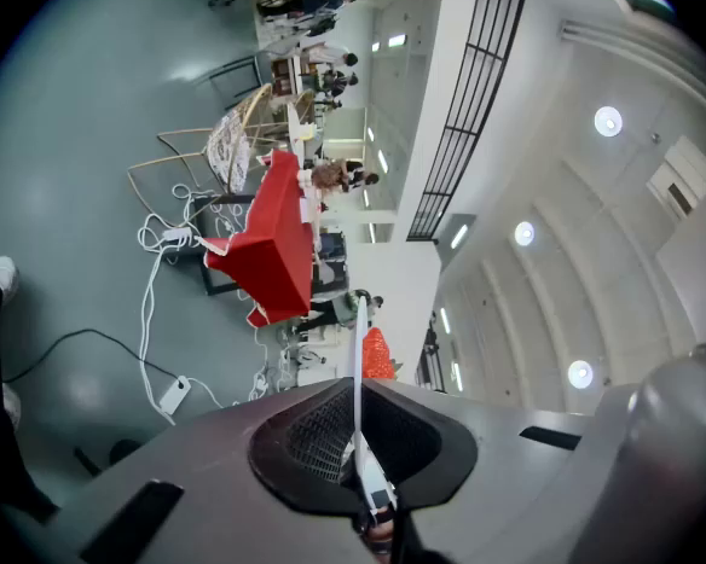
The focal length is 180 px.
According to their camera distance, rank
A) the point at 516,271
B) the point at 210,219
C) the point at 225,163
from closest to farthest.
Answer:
the point at 225,163, the point at 210,219, the point at 516,271

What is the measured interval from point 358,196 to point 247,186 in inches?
264.80

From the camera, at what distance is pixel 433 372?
4990mm

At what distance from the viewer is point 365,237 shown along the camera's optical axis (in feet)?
24.13

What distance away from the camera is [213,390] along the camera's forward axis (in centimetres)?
94.3

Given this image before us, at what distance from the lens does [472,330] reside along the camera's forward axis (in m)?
6.02

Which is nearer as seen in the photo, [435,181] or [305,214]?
[305,214]

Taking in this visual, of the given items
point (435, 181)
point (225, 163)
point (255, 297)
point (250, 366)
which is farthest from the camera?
point (435, 181)

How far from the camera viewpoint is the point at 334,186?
3.273ft

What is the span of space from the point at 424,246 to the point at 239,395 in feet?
17.07

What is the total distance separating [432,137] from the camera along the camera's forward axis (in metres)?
2.62

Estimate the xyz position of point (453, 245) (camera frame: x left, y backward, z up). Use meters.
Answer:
(-3.476, -5.806, 1.275)

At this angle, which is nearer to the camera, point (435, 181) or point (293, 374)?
point (293, 374)

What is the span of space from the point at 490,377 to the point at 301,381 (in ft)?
19.69

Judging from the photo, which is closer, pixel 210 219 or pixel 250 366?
pixel 210 219

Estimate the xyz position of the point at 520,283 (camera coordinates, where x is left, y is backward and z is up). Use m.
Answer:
(-4.827, -4.190, 0.013)

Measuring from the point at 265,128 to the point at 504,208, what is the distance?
5.68m

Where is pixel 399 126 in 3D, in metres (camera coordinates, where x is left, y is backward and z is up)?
(-1.113, -3.591, 3.768)

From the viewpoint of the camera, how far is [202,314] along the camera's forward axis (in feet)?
3.30

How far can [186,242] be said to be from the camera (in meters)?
0.86

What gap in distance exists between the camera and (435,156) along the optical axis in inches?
117.88

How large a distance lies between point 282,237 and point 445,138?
12.607 ft

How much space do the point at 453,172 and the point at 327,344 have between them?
14.805ft
